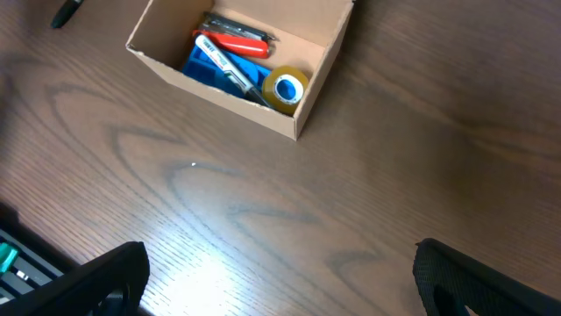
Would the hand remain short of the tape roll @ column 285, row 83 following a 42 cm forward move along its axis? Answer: No
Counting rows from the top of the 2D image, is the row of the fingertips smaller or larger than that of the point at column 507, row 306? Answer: Smaller
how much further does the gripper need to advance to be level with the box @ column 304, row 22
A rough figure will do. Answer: Approx. 31 cm
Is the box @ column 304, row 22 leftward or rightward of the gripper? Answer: Right
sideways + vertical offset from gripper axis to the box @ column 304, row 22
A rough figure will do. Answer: 3 cm to the right, then 8 cm up
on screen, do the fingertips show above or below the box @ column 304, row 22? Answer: Below
